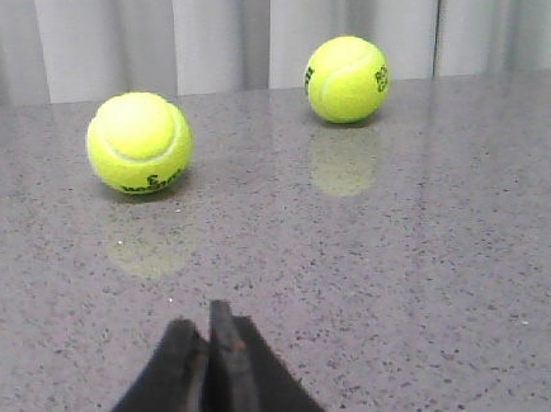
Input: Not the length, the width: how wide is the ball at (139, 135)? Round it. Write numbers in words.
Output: Seven centimetres.
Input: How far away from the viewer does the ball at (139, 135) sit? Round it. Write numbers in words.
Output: Thirty-eight centimetres.
